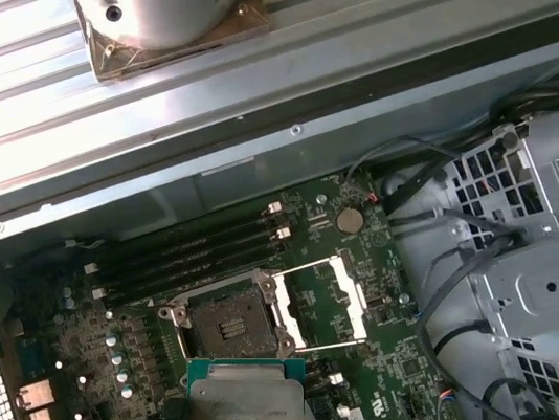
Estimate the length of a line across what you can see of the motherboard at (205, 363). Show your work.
Physical size ≈ 28.5 cm
Edges: (55, 406), (416, 305)
Apparent size = √((416 - 55)² + (406 - 305)²) = 375 px
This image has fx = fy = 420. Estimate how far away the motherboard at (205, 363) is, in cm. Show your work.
Distance = focal length · physical size / apparent size = 420 · 28.5 / 375 = 31.9 cm
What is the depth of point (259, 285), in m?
0.321
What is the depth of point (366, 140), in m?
0.271
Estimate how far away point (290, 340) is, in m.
0.316
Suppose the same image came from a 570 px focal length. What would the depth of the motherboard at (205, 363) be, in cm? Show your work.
Distance = focal length · physical size / apparent size = 570 · 28.5 / 375 = 43.3 cm
